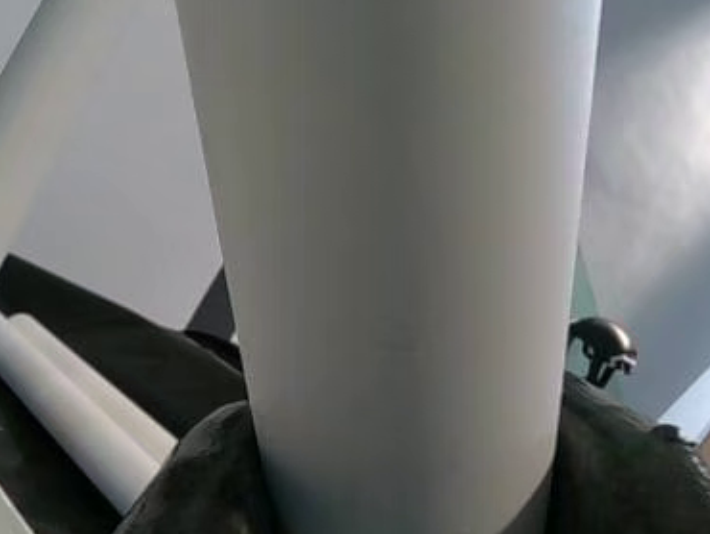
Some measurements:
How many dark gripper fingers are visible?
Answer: Two dark gripper fingers are visible.
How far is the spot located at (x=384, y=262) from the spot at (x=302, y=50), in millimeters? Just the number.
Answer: 18
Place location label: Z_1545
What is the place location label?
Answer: The place location label is Z_1545.
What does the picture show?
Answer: A close-up of a large, smooth, pale grey cylindrical object between two dark, rounded gripper fingers, with pale surfaces and a white bar-like object behind.
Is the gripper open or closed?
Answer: Open, around a pale cylinder
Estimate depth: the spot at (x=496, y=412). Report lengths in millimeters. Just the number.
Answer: 71
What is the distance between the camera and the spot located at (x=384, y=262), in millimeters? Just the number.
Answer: 66
